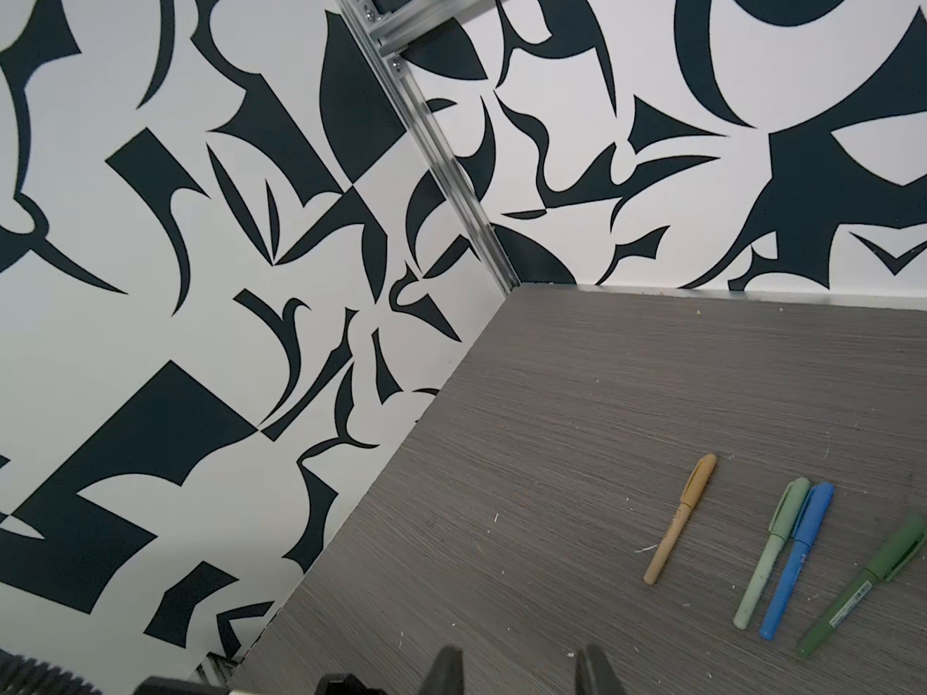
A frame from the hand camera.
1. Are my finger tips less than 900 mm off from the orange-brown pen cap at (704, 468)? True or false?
True
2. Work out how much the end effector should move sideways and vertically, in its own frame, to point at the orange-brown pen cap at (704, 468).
Right: 189 mm, then down: 186 mm
